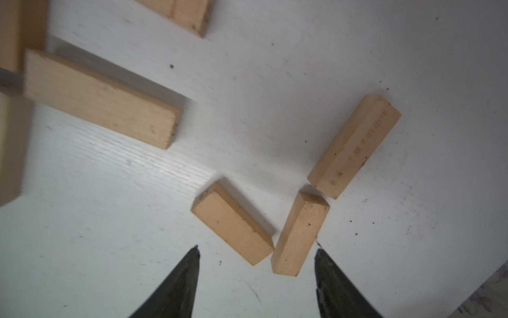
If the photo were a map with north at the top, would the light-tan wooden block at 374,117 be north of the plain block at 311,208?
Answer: yes
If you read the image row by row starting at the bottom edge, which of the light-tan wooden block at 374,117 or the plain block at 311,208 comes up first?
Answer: the plain block
